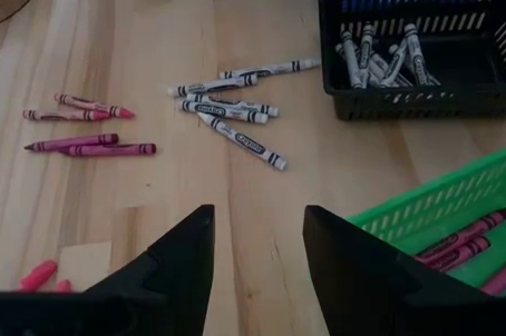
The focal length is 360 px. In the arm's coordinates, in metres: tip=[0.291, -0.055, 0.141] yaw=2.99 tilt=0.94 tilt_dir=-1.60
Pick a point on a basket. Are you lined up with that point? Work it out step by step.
Basket: pixel (500, 51)
Where the gripper would land if lowered vertically: (284, 315)
Gap right in the picture: about 0.186 m
Gap up in the picture: about 0.185 m
Picture right, in the arm's axes = (cos(yaw), sin(yaw)) = (cos(2.99), sin(2.99)) = (-0.989, 0.151)
Picture up, in the arm's axes = (-sin(yaw), cos(yaw)) = (-0.151, -0.989)
Move = gap right * picture right + gap up * picture up = 0.186 * (-0.989, 0.151) + 0.185 * (-0.151, -0.989) = (-0.212, -0.155) m
Target = tip + move = (0.291, -0.055) + (-0.212, -0.155) = (0.079, -0.210) m
Distance to move = sqrt((-0.212)^2 + (-0.155)^2) = 0.263 m
Lined up (within 0.02 m)? 0.263 >= 0.02, so no
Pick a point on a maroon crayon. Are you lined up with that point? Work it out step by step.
Maroon crayon: pixel (431, 254)
Where the gripper would land if lowered vertically: (284, 315)
Gap right in the picture: about 0.094 m
Gap up in the picture: about 0.031 m
Picture right, in the arm's axes = (cos(yaw), sin(yaw)) = (cos(2.99), sin(2.99)) = (-0.989, 0.151)
Picture up, in the arm's axes = (-sin(yaw), cos(yaw)) = (-0.151, -0.989)
Move = gap right * picture right + gap up * picture up = 0.094 * (-0.989, 0.151) + 0.031 * (-0.151, -0.989) = (-0.098, -0.016) m
Target = tip + move = (0.291, -0.055) + (-0.098, -0.016) = (0.193, -0.071) m
Distance to move = sqrt((-0.098)^2 + (-0.016)^2) = 0.099 m
Lined up (within 0.02 m)? 0.099 >= 0.02, so no
